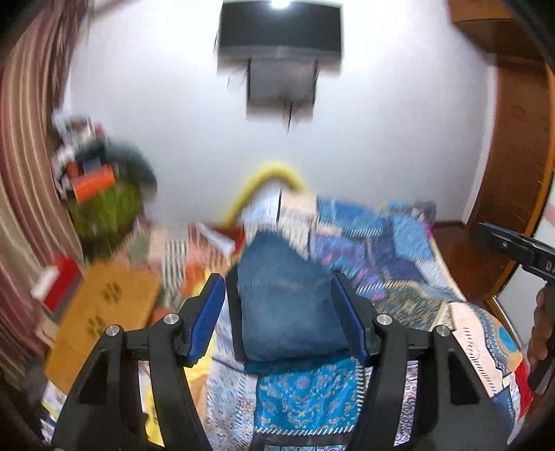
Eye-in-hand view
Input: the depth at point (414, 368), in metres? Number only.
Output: 0.295
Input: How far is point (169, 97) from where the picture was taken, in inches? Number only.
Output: 40.6
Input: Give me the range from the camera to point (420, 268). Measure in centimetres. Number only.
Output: 63.4
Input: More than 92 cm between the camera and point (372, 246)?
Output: Nope.
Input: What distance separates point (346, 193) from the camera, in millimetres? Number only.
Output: 1513
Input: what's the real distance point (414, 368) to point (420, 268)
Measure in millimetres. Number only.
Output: 434
